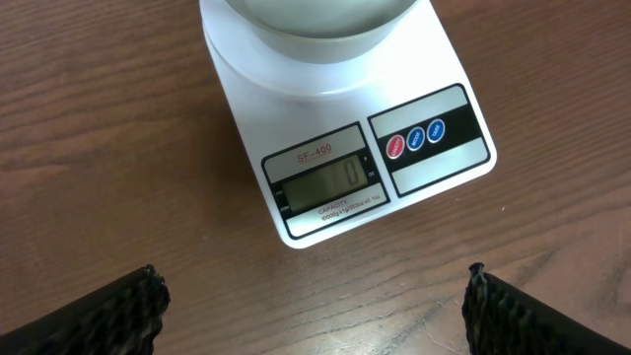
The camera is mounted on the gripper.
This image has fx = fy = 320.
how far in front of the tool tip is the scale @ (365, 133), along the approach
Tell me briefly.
125 mm or so.
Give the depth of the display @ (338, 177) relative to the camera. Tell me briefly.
Around 202 mm.
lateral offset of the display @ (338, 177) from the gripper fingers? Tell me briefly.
Should be 13 mm to the right.
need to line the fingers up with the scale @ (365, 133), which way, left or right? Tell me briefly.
From what I can see, right.
